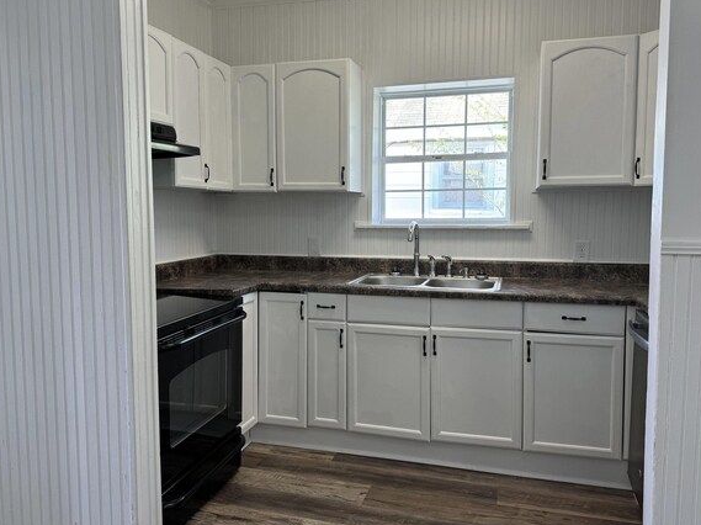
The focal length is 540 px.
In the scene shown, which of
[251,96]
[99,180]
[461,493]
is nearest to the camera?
[99,180]

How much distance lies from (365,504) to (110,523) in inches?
41.6

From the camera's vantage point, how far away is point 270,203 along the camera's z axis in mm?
3566

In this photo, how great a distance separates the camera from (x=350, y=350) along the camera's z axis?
2.85m

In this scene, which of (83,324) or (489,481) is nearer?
(83,324)

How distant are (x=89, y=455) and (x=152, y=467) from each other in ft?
0.69

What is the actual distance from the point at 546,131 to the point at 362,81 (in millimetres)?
1169

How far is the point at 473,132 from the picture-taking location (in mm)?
3304

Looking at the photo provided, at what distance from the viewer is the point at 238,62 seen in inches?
140

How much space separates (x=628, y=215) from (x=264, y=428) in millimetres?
2367

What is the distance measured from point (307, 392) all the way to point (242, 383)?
0.36 m

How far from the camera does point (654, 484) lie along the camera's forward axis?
1.53 m

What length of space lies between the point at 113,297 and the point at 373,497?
4.85ft

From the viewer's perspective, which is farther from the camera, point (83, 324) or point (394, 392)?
point (394, 392)

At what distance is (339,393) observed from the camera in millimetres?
2879

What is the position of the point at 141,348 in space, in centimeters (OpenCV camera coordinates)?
(-69, 28, 181)

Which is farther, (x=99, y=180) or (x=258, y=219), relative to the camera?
(x=258, y=219)

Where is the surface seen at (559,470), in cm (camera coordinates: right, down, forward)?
(103, 102, 264)

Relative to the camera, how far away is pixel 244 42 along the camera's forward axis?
3.52 m

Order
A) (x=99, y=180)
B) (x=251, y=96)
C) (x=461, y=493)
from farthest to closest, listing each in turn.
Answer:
(x=251, y=96), (x=461, y=493), (x=99, y=180)

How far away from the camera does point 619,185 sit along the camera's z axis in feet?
8.91

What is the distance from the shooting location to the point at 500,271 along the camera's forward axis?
317cm

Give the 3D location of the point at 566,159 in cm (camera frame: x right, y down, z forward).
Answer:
(112, -54, 277)
